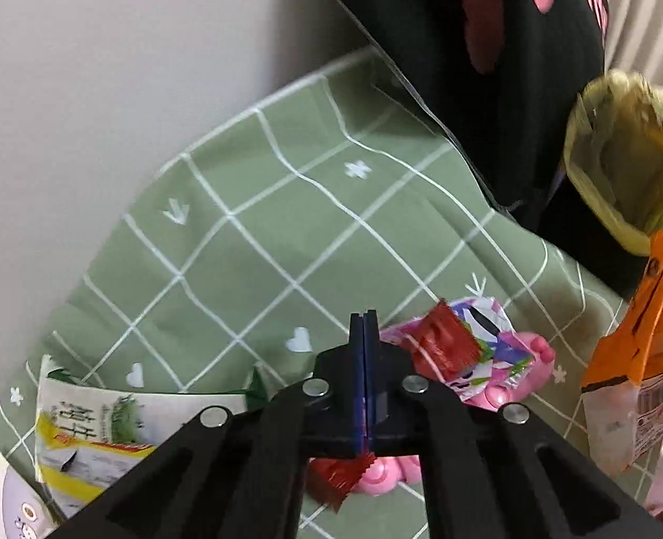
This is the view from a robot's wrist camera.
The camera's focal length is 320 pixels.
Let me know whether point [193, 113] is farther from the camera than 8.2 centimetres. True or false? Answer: True
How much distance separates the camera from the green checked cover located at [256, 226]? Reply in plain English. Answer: Looks like 16.3 centimetres.
